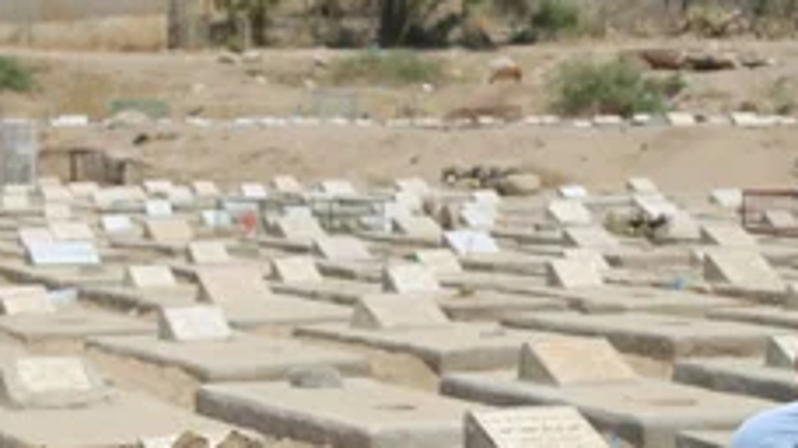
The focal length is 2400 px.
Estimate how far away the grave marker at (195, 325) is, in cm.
1037.5
